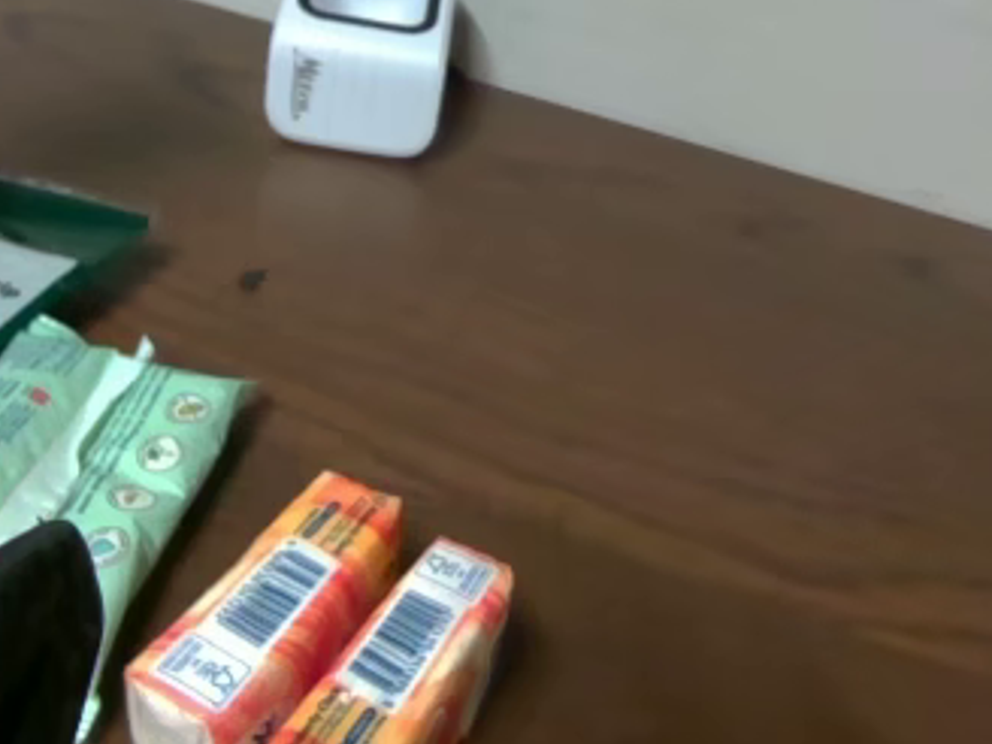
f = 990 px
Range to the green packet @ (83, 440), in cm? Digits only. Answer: 28.5
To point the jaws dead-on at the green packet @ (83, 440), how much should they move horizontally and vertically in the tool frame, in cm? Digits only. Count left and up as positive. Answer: +14.4, -9.9
